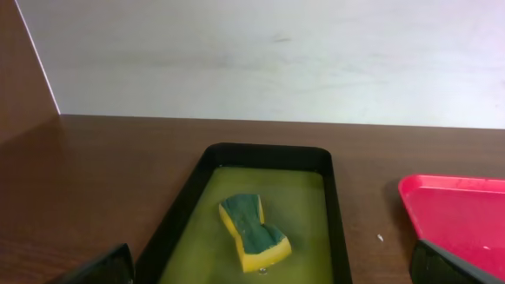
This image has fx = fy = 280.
[INFO] the red tray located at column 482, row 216 lateral displacement from the jaws (metres; positive means right): +0.270
[INFO] distance from camera to the green-and-yellow sponge (metres): 0.285
[INFO] the green-and-yellow sponge lateral offset from the jaws (metres; use signs: + is right): -0.011
